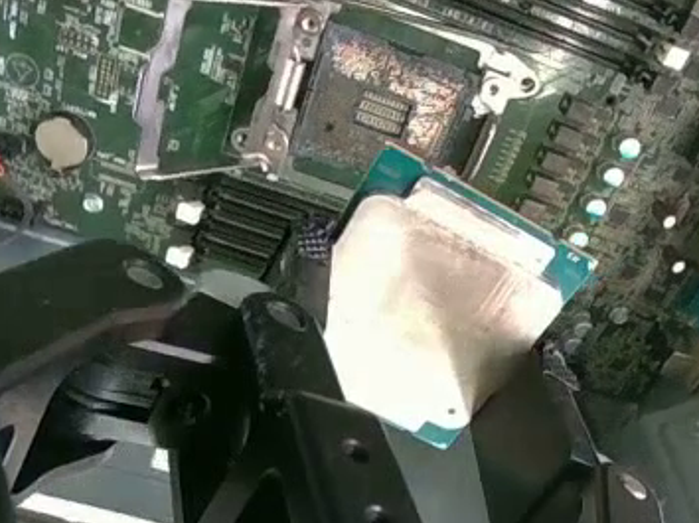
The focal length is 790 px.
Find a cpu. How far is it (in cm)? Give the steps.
Position in the image: (429, 302)
Edges: (331, 248), (517, 355)
Apparent size = √((517 − 331)² + (355 − 248)²) = 215 px
Physical size ≈ 4.1 cm
Depth = focal length × physical size / apparent size = 790 × 4.1 / 215 = 15.1 cm
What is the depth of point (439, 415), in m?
0.158
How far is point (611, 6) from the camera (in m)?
0.270
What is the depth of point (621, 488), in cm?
11.7
